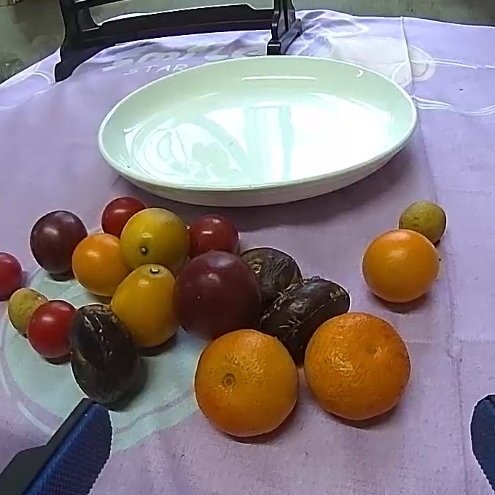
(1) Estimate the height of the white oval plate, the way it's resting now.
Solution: 3.1 cm.
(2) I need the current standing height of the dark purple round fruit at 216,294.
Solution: 4.4 cm.
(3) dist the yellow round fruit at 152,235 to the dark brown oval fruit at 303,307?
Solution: 8.6 cm.
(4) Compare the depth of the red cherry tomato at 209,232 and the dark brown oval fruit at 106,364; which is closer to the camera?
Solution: The dark brown oval fruit.
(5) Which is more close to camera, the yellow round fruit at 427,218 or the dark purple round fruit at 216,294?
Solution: The dark purple round fruit.
